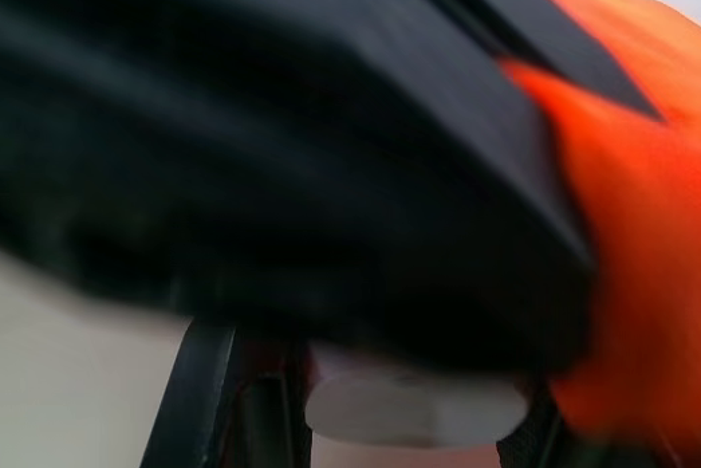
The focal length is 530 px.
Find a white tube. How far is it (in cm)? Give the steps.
Position in the image: (414, 406)
Endpoints: (312, 391), (519, 425)
Apparent span = sqrt((519 - 312)^2 + (425 - 391)^2) = 210 px
True span: about 2.7 cm
Distance from the camera = focal length * true span / apparent span = 530 * 2.7 / 210 = 6.8 cm
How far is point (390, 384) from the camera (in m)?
0.064
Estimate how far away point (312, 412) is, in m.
0.067
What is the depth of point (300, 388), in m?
0.064
